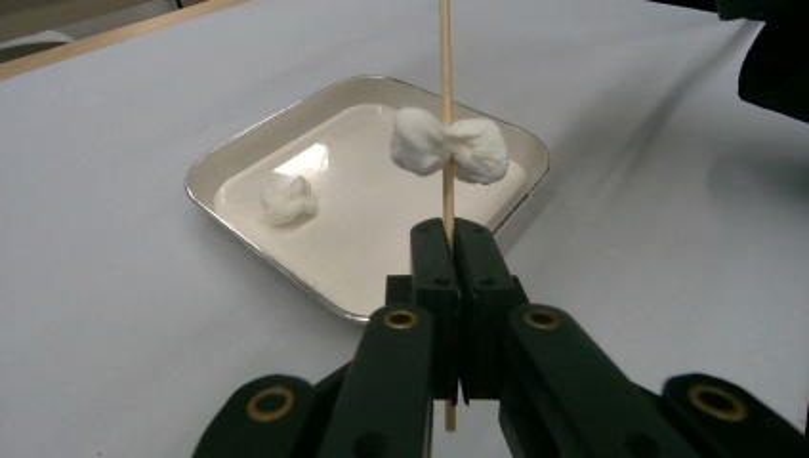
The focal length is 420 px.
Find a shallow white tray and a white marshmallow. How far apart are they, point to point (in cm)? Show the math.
Shallow white tray: pixel (344, 247), depth ≈ 19.8 cm
White marshmallow: pixel (287, 199), depth ≈ 20.3 cm
Offset across the image ≈ 3.7 cm
Depth offset = 20.3 - 19.8 = 0.5 cm
Total distance = √(offset across the image² + depth offset²) = √(3.7² + 0.5²) = 3.7 cm
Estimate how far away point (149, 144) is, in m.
0.26
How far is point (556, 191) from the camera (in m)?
0.23
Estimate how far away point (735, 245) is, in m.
0.20
